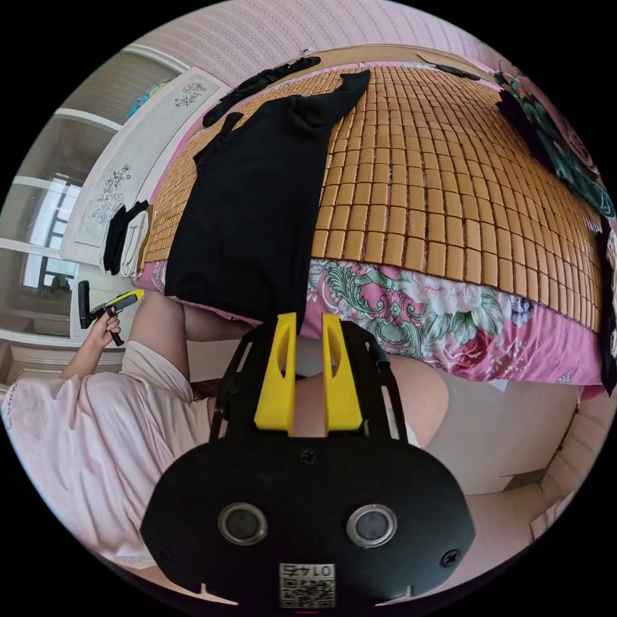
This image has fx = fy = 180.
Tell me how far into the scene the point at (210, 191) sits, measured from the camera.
335 mm
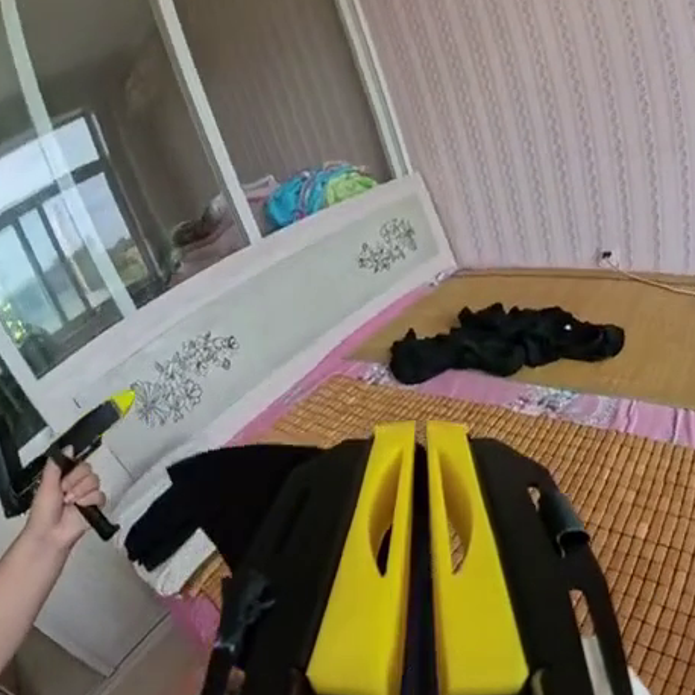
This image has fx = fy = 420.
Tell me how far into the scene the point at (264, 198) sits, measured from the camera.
2063 mm
